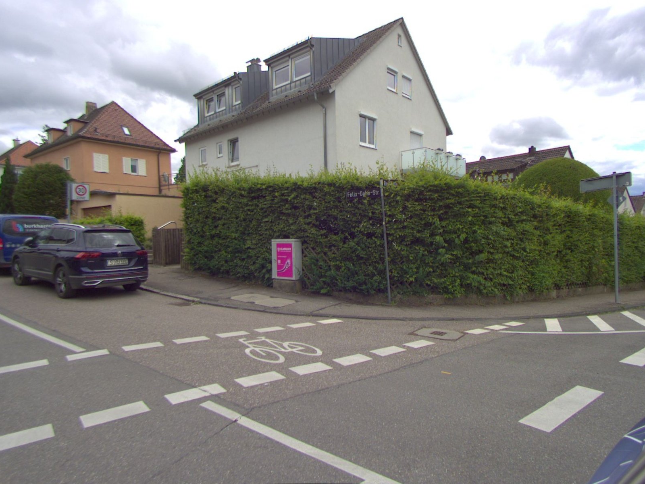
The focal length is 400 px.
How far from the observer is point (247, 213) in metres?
10.9

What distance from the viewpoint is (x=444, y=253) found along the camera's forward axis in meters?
9.60

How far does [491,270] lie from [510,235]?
0.99 meters

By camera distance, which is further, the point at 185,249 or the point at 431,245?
the point at 185,249

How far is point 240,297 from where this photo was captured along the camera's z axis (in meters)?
9.34

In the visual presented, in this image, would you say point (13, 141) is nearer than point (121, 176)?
No

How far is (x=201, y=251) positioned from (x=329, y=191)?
5.11 metres

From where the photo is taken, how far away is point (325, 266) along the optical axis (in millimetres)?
9758

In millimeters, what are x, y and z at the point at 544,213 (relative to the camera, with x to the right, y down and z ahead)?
(6258, -754, 11368)

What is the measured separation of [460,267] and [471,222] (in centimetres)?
106

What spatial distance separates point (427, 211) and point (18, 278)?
10826 mm

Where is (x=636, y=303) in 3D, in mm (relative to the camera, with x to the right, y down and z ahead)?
(8751, 1639, 11336)

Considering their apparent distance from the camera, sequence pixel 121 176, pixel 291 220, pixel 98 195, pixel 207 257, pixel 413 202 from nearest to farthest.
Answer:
pixel 413 202
pixel 291 220
pixel 207 257
pixel 98 195
pixel 121 176

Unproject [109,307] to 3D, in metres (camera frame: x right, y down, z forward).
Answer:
(-4.41, 1.30, 8.22)

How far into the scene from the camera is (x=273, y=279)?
34.6 feet

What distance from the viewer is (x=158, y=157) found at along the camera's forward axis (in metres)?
36.1

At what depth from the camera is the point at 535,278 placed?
11.3 metres

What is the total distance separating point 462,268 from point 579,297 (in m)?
5.37

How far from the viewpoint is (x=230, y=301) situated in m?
8.96

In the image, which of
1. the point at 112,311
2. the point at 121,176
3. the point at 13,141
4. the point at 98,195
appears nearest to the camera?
the point at 112,311

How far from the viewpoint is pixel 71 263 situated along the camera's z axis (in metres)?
8.76

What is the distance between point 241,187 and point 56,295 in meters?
5.07

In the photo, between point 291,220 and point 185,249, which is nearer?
point 291,220
